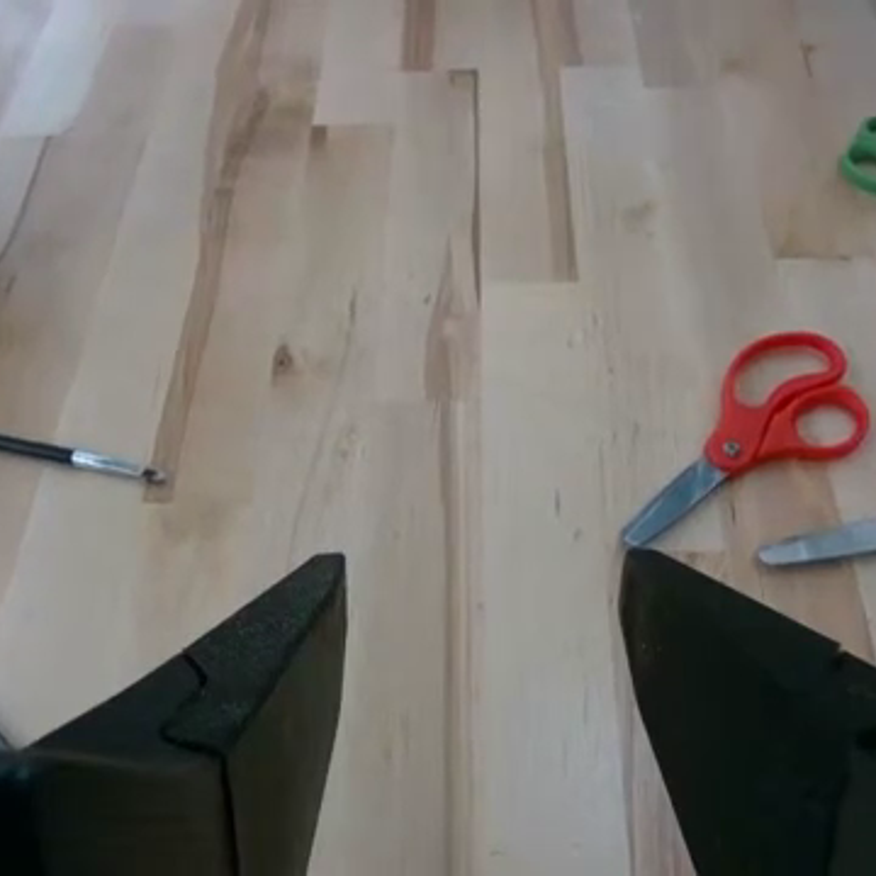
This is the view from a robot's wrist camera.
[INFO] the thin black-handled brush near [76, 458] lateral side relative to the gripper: Left
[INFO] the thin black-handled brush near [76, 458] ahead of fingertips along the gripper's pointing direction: 19.5 centimeters
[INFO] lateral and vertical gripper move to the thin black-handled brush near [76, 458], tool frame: Left by 14.6 centimeters, down by 5.6 centimeters
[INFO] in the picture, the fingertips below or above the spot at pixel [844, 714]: Above
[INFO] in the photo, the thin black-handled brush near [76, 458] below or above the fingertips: Above
